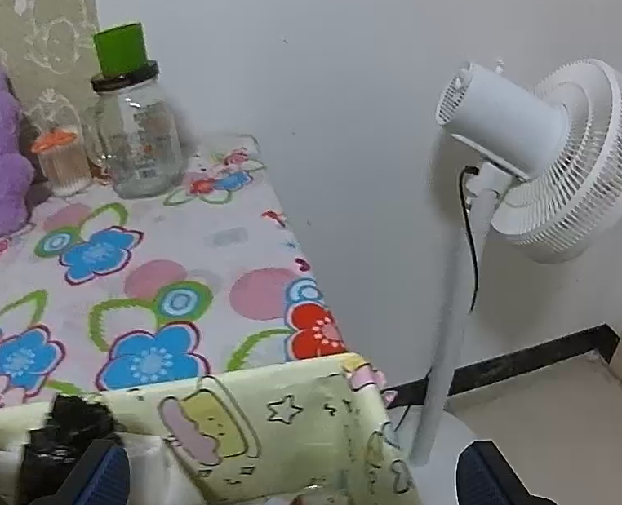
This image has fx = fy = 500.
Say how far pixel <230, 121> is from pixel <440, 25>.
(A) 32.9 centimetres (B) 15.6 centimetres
A

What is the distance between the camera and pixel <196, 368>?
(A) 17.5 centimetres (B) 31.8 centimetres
B

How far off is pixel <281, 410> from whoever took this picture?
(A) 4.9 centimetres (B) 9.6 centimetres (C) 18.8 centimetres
C

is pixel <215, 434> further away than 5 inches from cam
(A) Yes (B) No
A

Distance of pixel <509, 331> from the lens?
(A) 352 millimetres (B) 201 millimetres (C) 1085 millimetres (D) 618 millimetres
C

